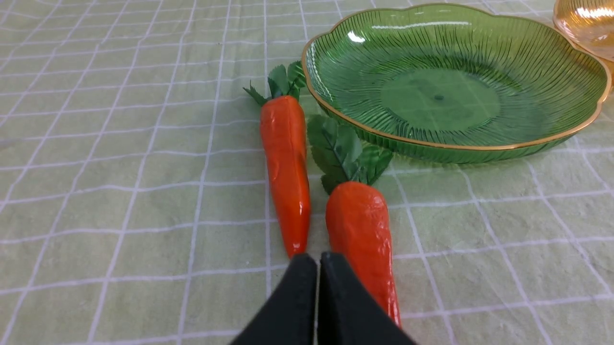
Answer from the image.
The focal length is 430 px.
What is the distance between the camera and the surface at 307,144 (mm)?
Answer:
332 mm
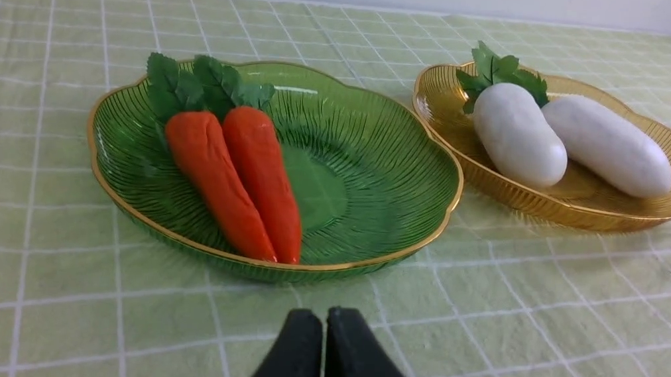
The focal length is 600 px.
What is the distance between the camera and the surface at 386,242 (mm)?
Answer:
386 mm
